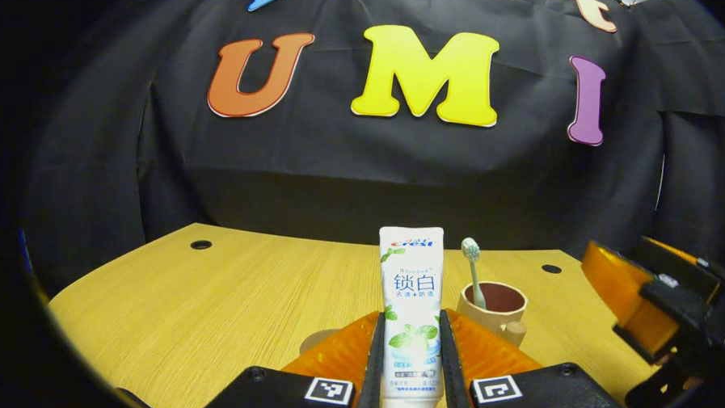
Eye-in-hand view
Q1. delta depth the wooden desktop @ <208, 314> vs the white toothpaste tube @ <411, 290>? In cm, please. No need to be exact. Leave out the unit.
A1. 17

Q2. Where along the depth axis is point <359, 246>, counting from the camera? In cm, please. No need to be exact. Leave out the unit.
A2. 62

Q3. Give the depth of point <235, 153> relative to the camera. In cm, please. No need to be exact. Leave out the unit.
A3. 59

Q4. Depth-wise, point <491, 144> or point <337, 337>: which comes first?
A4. point <337, 337>

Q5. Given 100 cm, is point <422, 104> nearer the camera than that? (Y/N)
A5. Y

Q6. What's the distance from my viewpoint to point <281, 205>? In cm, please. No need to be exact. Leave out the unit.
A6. 61

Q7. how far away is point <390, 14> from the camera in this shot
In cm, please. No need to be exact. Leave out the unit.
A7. 52

